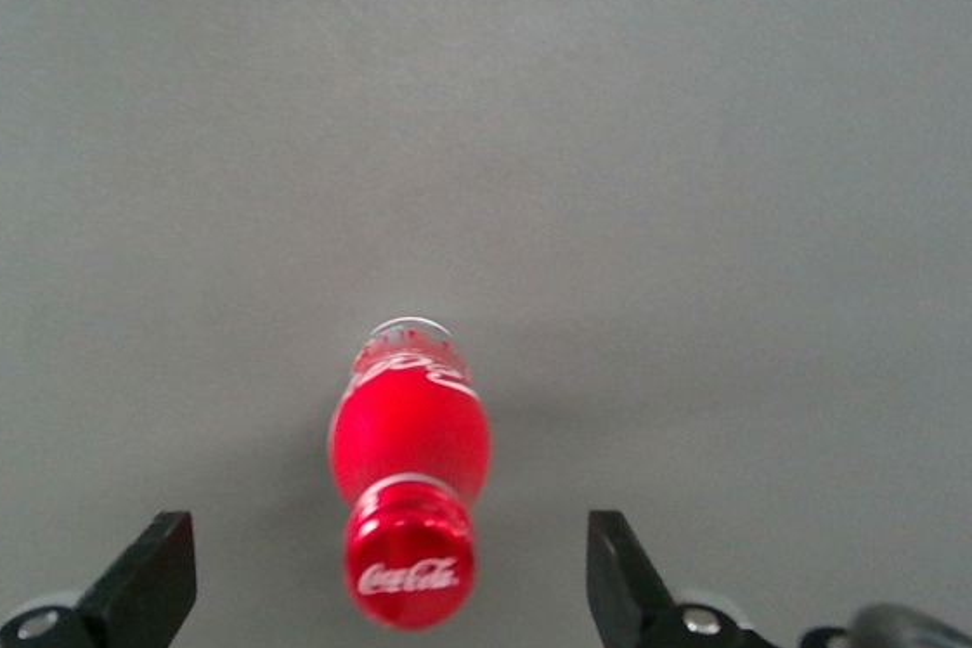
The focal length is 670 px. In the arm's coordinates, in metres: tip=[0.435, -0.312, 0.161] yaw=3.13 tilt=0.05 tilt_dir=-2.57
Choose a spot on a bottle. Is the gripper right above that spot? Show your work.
Bottle: at (408, 435)
Going straight down, the gripper lands at: (383, 523)
Error right in the picture: about 0.007 m
Error up in the picture: about 0.013 m
Picture right, in the arm's axes = (cos(yaw), sin(yaw)) = (cos(3.13), sin(3.13)) = (-1.000, 0.012)
Picture up, in the arm's axes = (-sin(yaw), cos(yaw)) = (-0.012, -1.000)
Move = error right * picture right + error up * picture up = 0.007 * (-1.000, 0.012) + 0.013 * (-0.012, -1.000) = (-0.007, -0.013) m
New position = tip + move = (0.435, -0.312) + (-0.007, -0.013) = (0.428, -0.325) m
Distance to move = sqrt((-0.007)^2 + (-0.013)^2) = 0.015 m
Lined up (within 0.02 m)? 0.015 < 0.02, so yes
